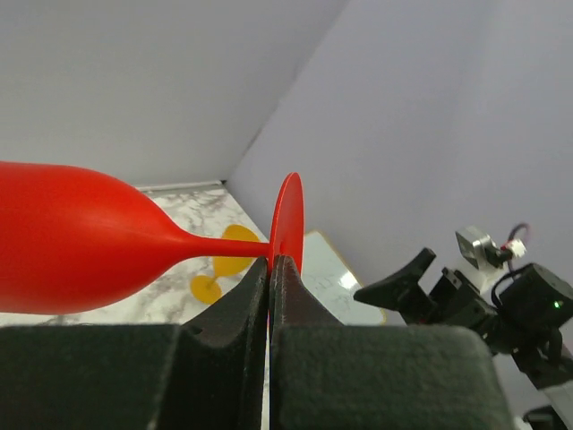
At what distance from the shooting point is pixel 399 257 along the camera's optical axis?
2.935 feet

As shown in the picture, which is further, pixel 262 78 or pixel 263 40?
pixel 262 78

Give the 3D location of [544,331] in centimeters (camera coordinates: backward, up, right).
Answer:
(-42.3, -13.5, 31.1)

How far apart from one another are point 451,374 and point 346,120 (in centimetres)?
93.3

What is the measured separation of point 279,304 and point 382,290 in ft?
1.385

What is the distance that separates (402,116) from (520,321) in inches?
21.98

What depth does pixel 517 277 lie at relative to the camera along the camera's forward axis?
449mm

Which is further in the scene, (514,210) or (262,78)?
(262,78)

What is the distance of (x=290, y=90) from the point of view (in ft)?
3.225

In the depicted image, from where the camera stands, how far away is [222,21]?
670mm

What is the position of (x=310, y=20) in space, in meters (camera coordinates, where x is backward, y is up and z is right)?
(-0.829, 0.475, 0.049)

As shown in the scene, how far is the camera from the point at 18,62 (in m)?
0.493

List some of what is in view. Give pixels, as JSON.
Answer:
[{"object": "red wine glass", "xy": [81, 237]}]

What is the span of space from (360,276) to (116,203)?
33.80 inches

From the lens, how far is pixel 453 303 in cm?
41.8

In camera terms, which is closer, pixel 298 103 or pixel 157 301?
pixel 157 301

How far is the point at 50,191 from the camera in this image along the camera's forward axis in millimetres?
156

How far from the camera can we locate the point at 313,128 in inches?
38.02
